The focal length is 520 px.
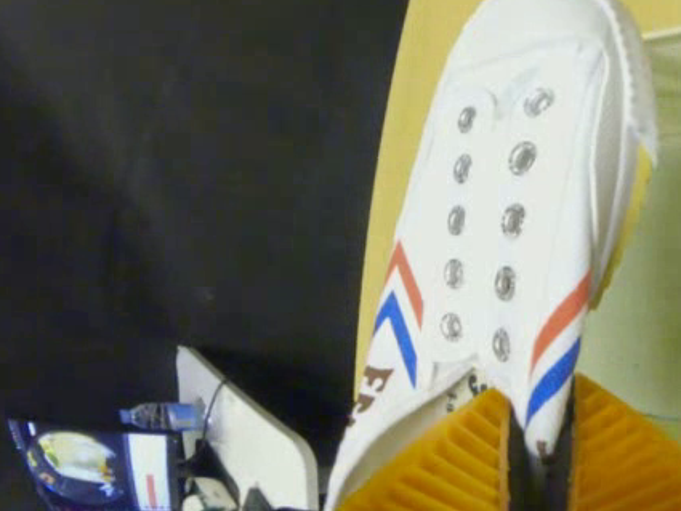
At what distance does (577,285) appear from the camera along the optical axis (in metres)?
0.110

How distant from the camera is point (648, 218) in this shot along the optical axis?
1.137 ft

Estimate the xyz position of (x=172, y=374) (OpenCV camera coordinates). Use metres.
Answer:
(-0.400, 0.305, 1.131)

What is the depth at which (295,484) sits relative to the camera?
78.9 cm

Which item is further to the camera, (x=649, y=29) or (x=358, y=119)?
(x=358, y=119)

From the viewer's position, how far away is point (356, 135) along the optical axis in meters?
1.043

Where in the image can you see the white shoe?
(500,212)

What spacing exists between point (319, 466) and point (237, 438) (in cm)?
22.7

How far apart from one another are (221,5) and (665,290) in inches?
32.98

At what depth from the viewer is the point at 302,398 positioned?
122.1cm

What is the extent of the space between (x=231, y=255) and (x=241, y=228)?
6.8cm

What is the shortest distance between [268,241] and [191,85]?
38.3cm

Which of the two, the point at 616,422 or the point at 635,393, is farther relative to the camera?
the point at 635,393

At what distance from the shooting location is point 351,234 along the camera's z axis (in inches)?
45.48

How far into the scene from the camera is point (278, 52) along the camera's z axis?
0.888 meters

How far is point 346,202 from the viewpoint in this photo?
1113 mm

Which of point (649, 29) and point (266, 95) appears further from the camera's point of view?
point (266, 95)

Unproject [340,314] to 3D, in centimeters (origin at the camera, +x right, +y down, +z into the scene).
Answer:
(-0.5, 15.8, 124.1)
